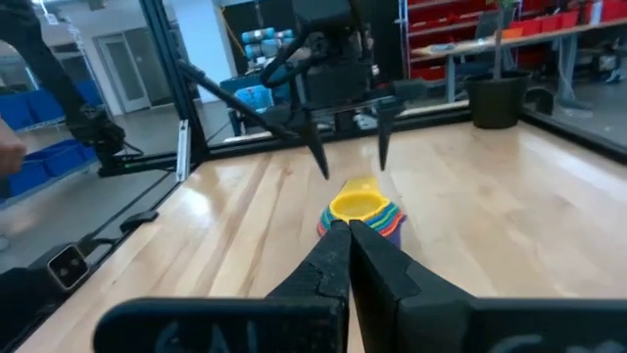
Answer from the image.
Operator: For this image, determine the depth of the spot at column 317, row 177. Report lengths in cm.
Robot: I'd estimate 58.2 cm.
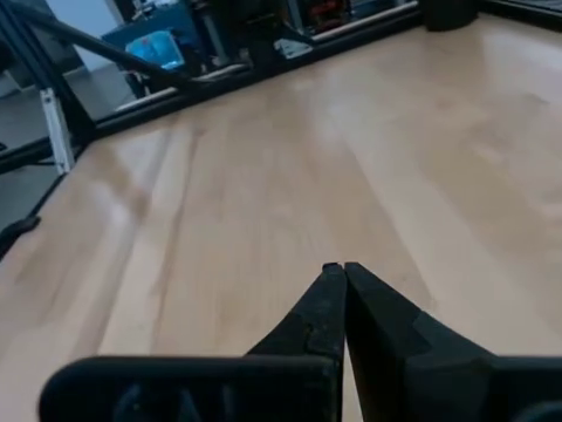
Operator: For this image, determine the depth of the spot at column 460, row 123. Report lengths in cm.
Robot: I'd estimate 36.8 cm.
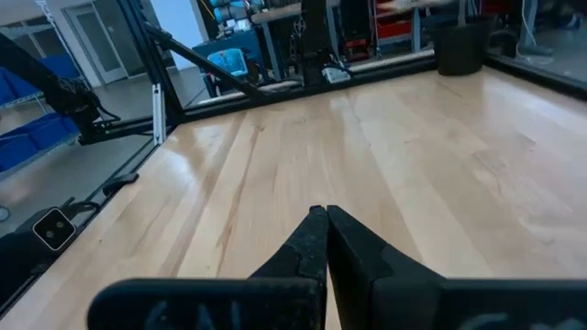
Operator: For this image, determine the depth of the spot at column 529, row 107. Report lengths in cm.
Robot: I'd estimate 44.2 cm.
